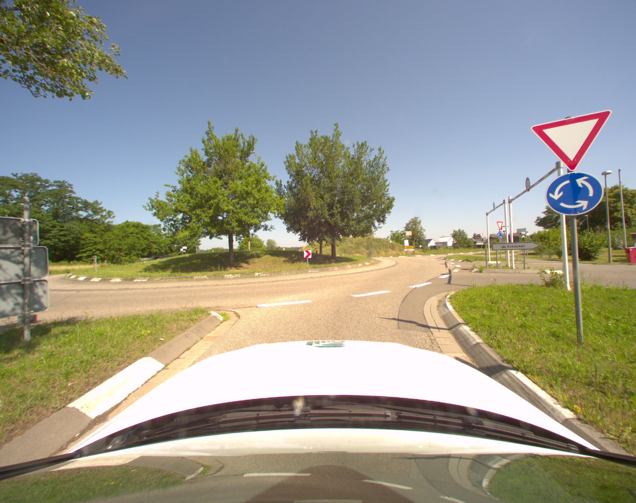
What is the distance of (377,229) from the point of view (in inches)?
783

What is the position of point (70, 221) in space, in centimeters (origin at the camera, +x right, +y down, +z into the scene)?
(-7091, -806, 6705)

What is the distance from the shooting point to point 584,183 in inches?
130

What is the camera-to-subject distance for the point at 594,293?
6532 millimetres

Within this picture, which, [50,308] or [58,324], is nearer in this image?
[50,308]

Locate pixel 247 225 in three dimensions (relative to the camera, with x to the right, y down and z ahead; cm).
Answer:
(-497, -159, 1573)

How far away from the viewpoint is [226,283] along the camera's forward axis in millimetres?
10716

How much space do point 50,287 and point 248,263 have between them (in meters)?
12.7

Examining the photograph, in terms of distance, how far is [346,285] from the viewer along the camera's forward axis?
9.66 m

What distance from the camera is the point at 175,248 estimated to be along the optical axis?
2904 inches

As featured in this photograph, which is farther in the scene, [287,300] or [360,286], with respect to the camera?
[360,286]

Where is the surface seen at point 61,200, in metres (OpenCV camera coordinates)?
(-67.27, -12.54, 61.35)

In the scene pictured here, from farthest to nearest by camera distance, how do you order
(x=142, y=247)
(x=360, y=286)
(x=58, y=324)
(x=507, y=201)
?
1. (x=142, y=247)
2. (x=360, y=286)
3. (x=58, y=324)
4. (x=507, y=201)

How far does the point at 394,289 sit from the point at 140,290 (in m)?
10.4

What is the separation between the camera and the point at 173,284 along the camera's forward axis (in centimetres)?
1099

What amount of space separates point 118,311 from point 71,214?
91.0 metres

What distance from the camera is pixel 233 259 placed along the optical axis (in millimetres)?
16081

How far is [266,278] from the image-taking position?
11.9m

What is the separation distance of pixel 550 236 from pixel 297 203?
3101cm

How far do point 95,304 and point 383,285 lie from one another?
9.71 meters

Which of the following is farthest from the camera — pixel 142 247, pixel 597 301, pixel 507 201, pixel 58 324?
pixel 142 247

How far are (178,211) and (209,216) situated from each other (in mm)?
2666

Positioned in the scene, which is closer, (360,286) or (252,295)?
(252,295)
